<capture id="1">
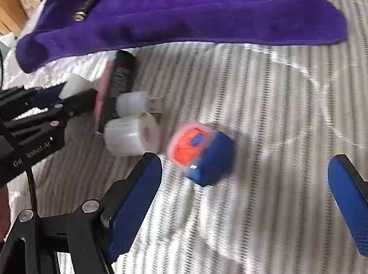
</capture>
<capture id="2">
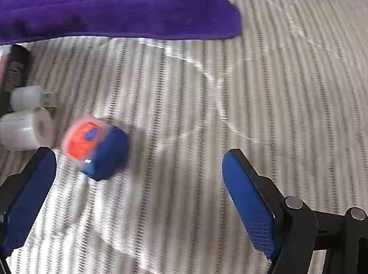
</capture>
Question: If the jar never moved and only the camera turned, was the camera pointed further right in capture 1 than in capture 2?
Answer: no

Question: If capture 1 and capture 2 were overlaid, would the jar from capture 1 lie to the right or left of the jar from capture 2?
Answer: right

